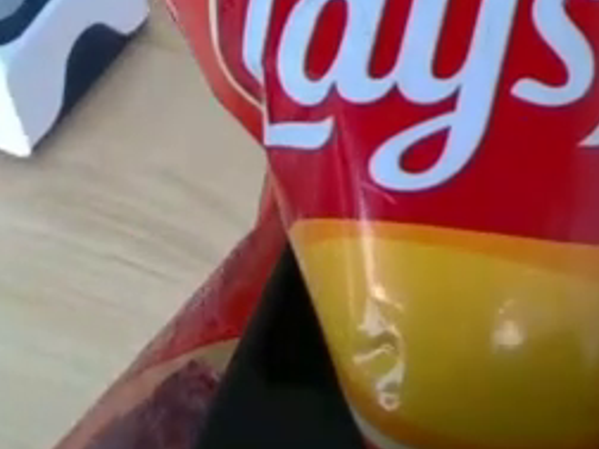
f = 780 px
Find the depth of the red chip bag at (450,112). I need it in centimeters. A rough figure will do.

The red chip bag at (450,112) sits about 6 cm away.

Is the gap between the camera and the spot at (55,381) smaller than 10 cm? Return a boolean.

false

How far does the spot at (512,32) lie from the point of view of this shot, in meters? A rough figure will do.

Roughly 0.06 m.

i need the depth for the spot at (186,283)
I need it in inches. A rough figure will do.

It's about 13 in away.

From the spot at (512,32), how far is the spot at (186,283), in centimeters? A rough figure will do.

29 cm or so.

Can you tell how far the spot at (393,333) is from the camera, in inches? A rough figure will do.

3 in from the camera.

